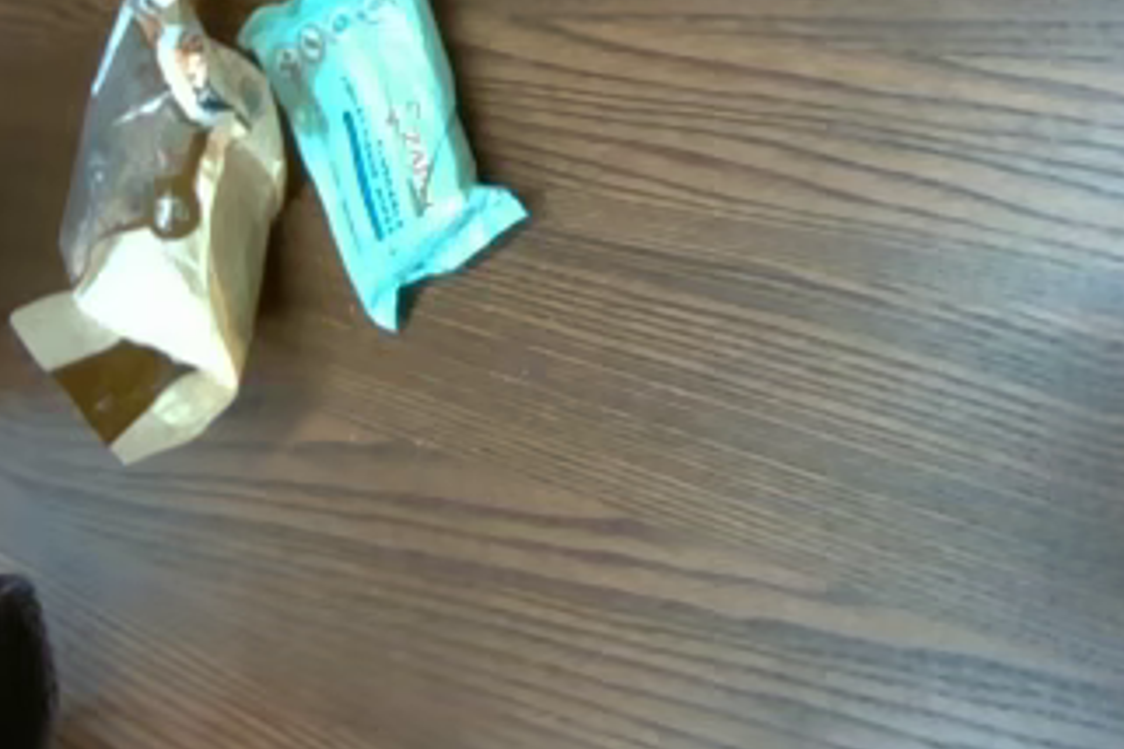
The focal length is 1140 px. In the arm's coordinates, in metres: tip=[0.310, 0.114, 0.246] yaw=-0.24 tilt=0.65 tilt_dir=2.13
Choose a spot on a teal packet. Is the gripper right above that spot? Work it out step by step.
Teal packet: at (348, 50)
Going straight down, the gripper lands at: (1036, 360)
Offset right in the picture: about -0.227 m
Offset up in the picture: about 0.101 m
Picture right, in the arm's axes = (cos(yaw), sin(yaw)) = (cos(-0.24), sin(-0.24)) = (0.971, -0.238)
Picture up, in the arm's axes = (-sin(yaw), cos(yaw)) = (0.238, 0.971)
Move = offset right * picture right + offset up * picture up = -0.227 * (0.971, -0.238) + 0.101 * (0.238, 0.971) = (-0.196, 0.152) m
Goal = tip + move = (0.310, 0.114) + (-0.196, 0.152) = (0.114, 0.266) m
Length of the move = sqrt((-0.196)^2 + 0.152^2) = 0.248 m
Lined up (within 0.02 m)? 0.248 >= 0.02, so no
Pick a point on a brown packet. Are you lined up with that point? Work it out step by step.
Brown packet: at (138, 337)
Going straight down, the gripper lands at: (1036, 360)
Offset right in the picture: about -0.304 m
Offset up in the picture: about -0.003 m
Picture right, in the arm's axes = (cos(yaw), sin(yaw)) = (cos(-0.24), sin(-0.24)) = (0.971, -0.238)
Picture up, in the arm's axes = (-sin(yaw), cos(yaw)) = (0.238, 0.971)
Move = offset right * picture right + offset up * picture up = -0.304 * (0.971, -0.238) + (-0.003) * (0.238, 0.971) = (-0.296, 0.069) m
Goal = tip + move = (0.310, 0.114) + (-0.296, 0.069) = (0.014, 0.183) m
Length of the move = sqrt((-0.296)^2 + 0.069^2) = 0.304 m
Lined up (within 0.02 m)? 0.304 >= 0.02, so no
